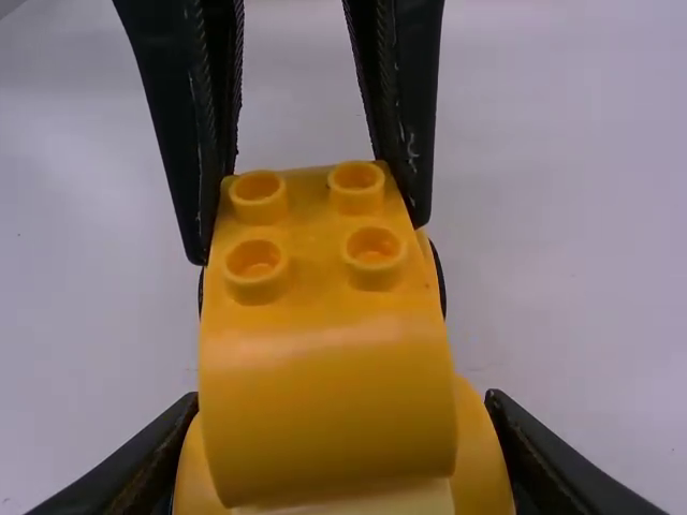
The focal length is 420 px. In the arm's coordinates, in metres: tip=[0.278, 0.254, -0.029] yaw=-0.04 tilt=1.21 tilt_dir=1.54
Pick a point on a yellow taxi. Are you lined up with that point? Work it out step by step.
Yellow taxi: pixel (327, 397)
Where the gripper would land if lowered vertically: (347, 416)
Offset right in the picture ≈ -0.002 m
Offset up in the picture ≈ -0.014 m (measured parallel to the ground, though from here the point appears above the landing spot)
Picture right, in the arm's axes = (cos(yaw), sin(yaw)) = (cos(-0.04), sin(-0.04)) = (0.999, -0.040)
Picture up, in the arm's axes = (-sin(yaw), cos(yaw)) = (0.040, 0.999)
Move = offset right × picture right + offset up × picture up = -0.002 × (0.999, -0.040) + (-0.014) × (0.040, 0.999) = (-0.003, -0.014) m
Goal = tip + move = (0.278, 0.254) + (-0.003, -0.014) = (0.275, 0.240) m
Length of the move = √((-0.003)² + (-0.014)²) = 0.014 m
Lined up (within 0.02 m)? 0.014 < 0.02, so yes
